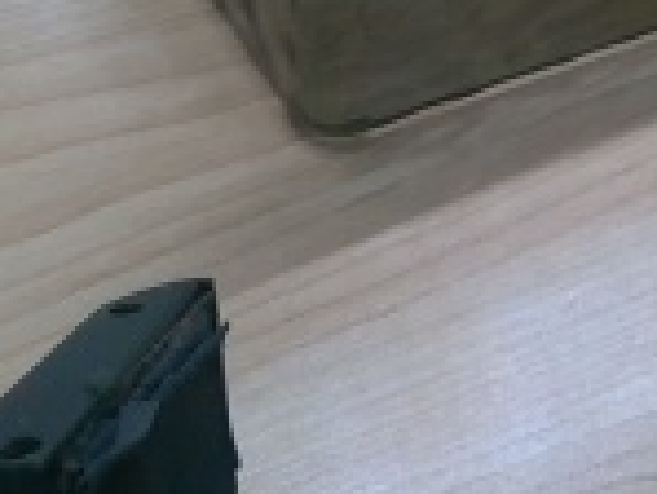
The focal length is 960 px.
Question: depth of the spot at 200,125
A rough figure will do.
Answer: 20 cm

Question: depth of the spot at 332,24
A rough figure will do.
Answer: 18 cm

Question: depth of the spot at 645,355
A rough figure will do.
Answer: 18 cm

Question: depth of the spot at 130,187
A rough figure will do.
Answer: 19 cm

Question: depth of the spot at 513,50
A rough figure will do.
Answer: 20 cm

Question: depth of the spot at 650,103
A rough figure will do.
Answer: 21 cm

